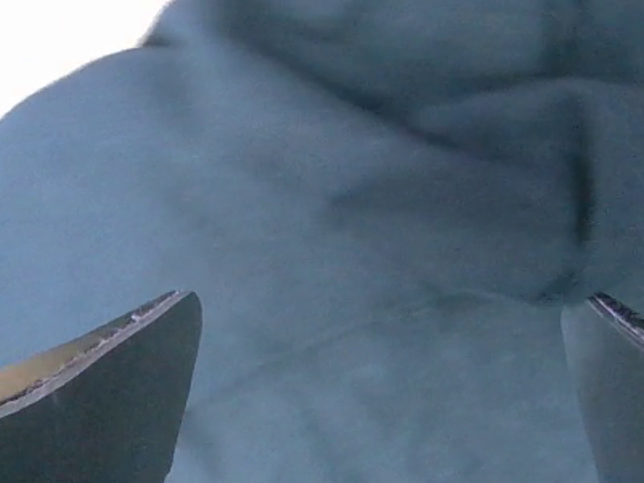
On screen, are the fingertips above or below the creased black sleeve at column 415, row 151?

below

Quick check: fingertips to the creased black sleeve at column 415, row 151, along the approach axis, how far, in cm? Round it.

5 centimeters

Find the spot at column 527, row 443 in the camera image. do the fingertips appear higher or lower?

higher

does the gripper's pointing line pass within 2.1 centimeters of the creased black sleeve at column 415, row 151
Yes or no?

yes

